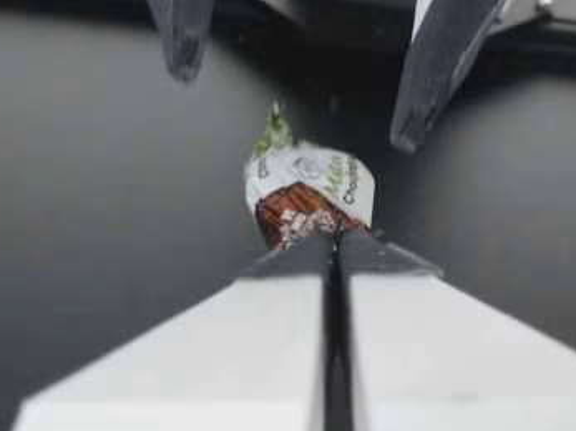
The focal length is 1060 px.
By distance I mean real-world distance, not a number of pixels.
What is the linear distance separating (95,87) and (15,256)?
5.33 inches

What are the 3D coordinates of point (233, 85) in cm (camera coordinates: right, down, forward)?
(-2.9, -7.0, 57.1)

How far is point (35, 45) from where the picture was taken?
23.33 inches

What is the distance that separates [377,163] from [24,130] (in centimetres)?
17.5

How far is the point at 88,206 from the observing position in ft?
1.60

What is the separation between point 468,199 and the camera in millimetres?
503

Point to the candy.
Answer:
(306, 191)

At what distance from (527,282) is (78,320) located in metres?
0.19

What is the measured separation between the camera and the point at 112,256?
0.46 metres

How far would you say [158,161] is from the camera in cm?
51.5

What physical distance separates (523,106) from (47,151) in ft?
0.82

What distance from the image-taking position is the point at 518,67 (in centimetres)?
60.2

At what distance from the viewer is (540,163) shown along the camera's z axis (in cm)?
52.9

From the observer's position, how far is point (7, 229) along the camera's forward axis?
18.55 inches

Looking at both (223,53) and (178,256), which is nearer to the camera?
(178,256)

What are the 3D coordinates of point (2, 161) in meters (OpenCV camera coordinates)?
(-0.135, -0.026, 0.509)

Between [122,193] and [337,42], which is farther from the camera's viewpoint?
[337,42]

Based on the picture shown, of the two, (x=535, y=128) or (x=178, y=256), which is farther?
(x=535, y=128)
